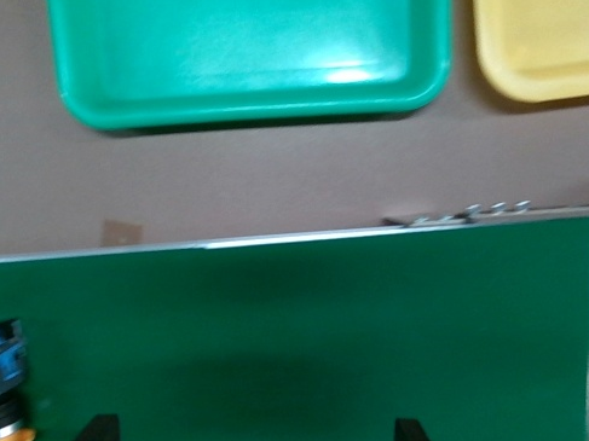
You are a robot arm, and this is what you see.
**From the viewpoint of someone looking out from the camera, is the green tray at [159, 46] on their right or left?**
left

**If you stood where the camera is, facing the same way, which way, right or left, would you turn your head to look straight at the yellow tray at [561, 32]?**
right

**If the left and right halves of the photo were swapped, would the part of the yellow tray at [561, 32] end up in the right half?**
no

